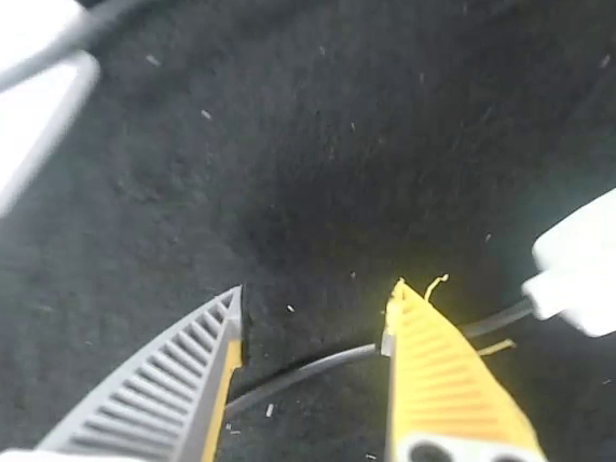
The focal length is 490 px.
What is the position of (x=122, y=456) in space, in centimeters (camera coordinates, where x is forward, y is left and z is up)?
(7.4, 2.8, -3.4)

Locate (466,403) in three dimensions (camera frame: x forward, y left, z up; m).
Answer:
(0.086, -0.027, -0.030)

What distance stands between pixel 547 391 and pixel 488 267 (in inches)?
1.87

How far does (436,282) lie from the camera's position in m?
0.14

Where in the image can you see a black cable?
(306, 371)

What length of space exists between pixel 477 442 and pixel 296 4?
10.3 centimetres

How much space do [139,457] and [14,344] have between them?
85 millimetres

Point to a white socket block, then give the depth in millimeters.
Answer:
[599, 261], 129 millimeters

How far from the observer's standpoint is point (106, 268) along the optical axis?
0.441ft

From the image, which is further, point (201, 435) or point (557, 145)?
point (557, 145)

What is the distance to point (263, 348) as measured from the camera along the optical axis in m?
0.14

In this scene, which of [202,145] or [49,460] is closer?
[49,460]

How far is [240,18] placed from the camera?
0.399 feet

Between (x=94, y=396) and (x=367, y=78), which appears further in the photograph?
(x=367, y=78)

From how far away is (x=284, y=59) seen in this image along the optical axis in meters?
0.12

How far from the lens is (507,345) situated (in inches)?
5.99

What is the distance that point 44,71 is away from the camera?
0.10 metres

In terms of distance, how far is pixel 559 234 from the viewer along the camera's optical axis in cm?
13.8
